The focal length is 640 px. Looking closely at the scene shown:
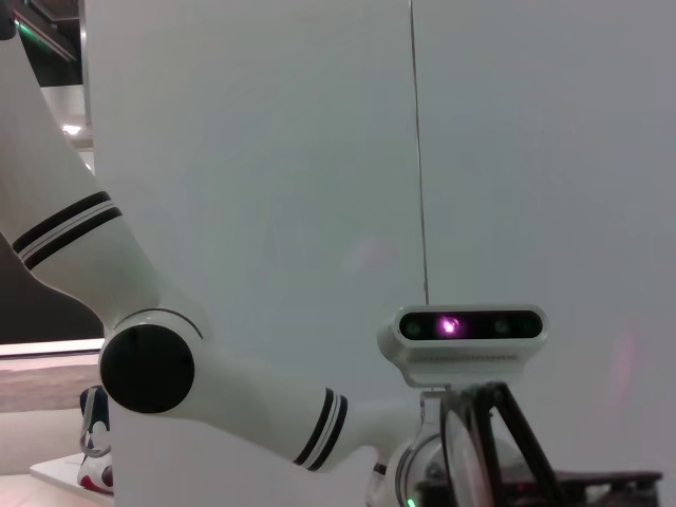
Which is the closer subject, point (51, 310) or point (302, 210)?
point (302, 210)

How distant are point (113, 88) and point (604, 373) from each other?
2.100 feet

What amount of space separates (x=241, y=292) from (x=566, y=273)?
14.54 inches

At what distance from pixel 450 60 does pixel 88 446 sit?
0.852 metres

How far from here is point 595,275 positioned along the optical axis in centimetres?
72.6

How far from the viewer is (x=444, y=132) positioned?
72.5 cm

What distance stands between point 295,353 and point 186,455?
174mm

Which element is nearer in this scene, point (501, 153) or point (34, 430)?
point (501, 153)

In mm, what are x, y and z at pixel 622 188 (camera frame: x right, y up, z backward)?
(312, 76, -724)

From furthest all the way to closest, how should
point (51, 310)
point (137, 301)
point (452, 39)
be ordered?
point (51, 310)
point (452, 39)
point (137, 301)

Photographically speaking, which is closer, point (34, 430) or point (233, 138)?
point (233, 138)

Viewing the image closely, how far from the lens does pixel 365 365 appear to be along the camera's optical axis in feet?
2.394

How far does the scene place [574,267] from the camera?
0.726m

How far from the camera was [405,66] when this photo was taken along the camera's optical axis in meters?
0.724

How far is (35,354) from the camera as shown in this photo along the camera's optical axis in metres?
4.532

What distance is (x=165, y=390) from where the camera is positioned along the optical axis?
1.298ft

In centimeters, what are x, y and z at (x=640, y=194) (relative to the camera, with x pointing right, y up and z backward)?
(33.2, 6.9, -72.5)

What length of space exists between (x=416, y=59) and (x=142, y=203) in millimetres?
350

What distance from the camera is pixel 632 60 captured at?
722 millimetres

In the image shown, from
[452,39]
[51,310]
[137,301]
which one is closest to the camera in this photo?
[137,301]

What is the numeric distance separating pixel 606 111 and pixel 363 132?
0.273 m

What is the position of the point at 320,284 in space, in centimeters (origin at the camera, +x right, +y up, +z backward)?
(-2.8, -3.3, -72.9)

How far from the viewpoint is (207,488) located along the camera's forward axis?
2.436 ft
